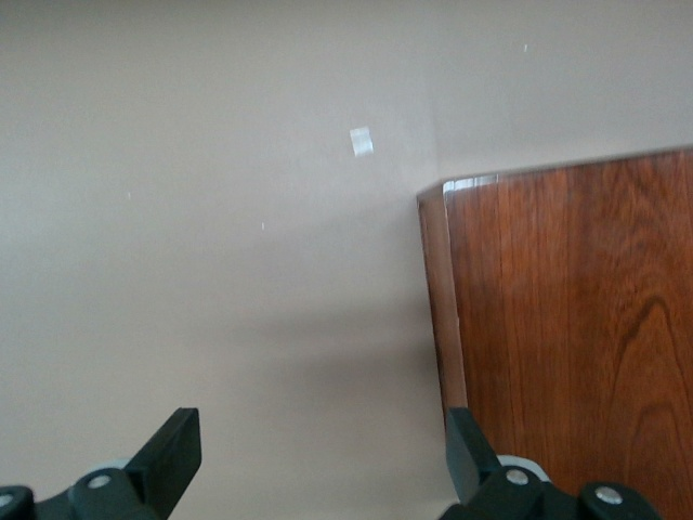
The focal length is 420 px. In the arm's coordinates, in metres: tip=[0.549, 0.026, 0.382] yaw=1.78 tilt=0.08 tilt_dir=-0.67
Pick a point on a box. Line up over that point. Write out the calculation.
Box: pixel (562, 324)
Going straight down, the gripper lands at: (360, 271)
Gap right in the image ~ 0.169 m
Gap up in the image ~ -0.012 m
Image right, in the arm's axes = (cos(yaw), sin(yaw)) = (cos(1.78), sin(1.78)) = (-0.208, 0.978)
Image up, in the arm's axes = (-sin(yaw), cos(yaw)) = (-0.978, -0.208)
Move = gap right * image right + gap up * image up = 0.169 * (-0.208, 0.978) + (-0.012) * (-0.978, -0.208) = (-0.023, 0.168) m
Goal = tip + move = (0.549, 0.026) + (-0.023, 0.168) = (0.526, 0.194) m
Distance to move = sqrt((-0.023)**2 + 0.168**2) = 0.170 m
Already lined up (within 0.02 m)? 0.170 >= 0.02, so no
